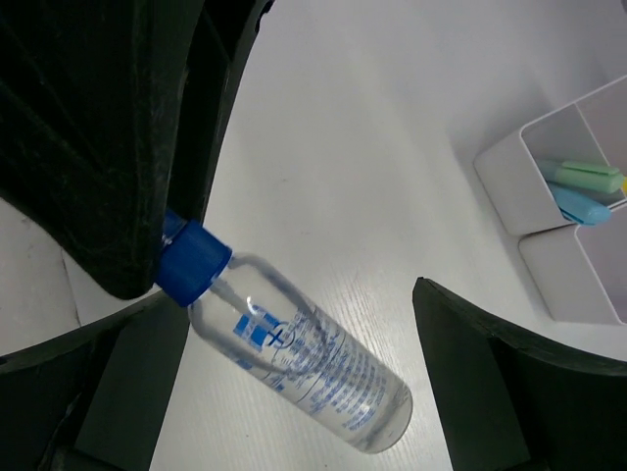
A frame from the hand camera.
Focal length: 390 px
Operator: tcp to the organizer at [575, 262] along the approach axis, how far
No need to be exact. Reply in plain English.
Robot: To be level with the organizer at [575, 262], the gripper must still advance 11 centimeters.
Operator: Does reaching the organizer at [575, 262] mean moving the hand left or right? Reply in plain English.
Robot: Relative to the gripper, the organizer at [575, 262] is on the right.
